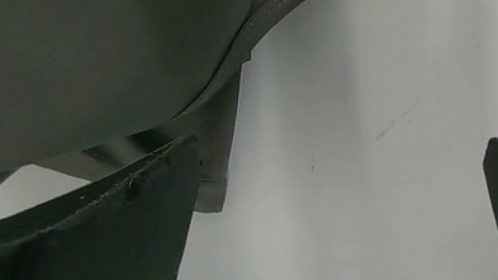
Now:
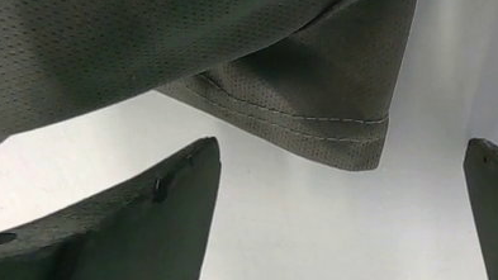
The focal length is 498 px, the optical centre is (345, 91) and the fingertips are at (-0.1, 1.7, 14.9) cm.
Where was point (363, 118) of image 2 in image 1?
[211, 177]
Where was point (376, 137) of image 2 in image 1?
[221, 189]
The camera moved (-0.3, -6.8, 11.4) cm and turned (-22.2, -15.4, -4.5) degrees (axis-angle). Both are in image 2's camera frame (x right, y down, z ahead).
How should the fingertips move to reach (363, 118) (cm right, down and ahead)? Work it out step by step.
Same point in image 1: (211, 177)
Lens distortion: small
Without the rotation = (211, 177) rotated by (22.2, 15.4, 4.5) degrees = (350, -24)
Shift in y = -24 - 118 = -142 px
Pixels from centre = -24 - 91 = -115 px
Depth = (focal length * move down - pixels from centre * move ahead) / shift = (498 * (-6.8) - (-115) * 11.4) / (-142) = (-3386.4 - (-1311)) / (-142) = -2075.4 / (-142) = 14.6 cm
Right of the camera = (x - centre x) * depth / focal length = (363 - 345) * 14.6 / 498 = 0.5 cm
Down from the camera = (y - centre y) * depth / focal length = (118 - 91) * 14.6 / 498 = 0.8 cm
Offset = (right, down, depth) - fingertips = (0.5, 0.8, 14.6) - (-0.1, 1.7, 14.9) = (0.6, -0.9, -0.3) cm
Between the fingers? yes
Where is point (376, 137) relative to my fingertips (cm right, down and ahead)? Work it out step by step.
Same point in image 1: (221, 189)
Lens distortion: small
Without the rotation = (221, 189) rotated by (22.2, 15.4, 4.5) degrees = (359, -12)
Shift in y = -12 - 137 = -149 px
Pixels from centre = -12 - 91 = -103 px
Depth = (focal length * move down - pixels from centre * move ahead) / shift = (498 * (-6.8) - (-103) * 11.4) / (-149) = (-3386.4 - (-1174.2)) / (-149) = -2212.2 / (-149) = 14.8 cm
Right of the camera = (x - centre x) * depth / focal length = (376 - 345) * 14.8 / 498 = 0.9 cm
Down from the camera = (y - centre y) * depth / focal length = (137 - 91) * 14.8 / 498 = 1.4 cm
Offset = (right, down, depth) - fingertips = (0.9, 1.4, 14.8) - (-0.1, 1.7, 14.9) = (1.0, -0.3, -0.1) cm
Between the fingers? yes
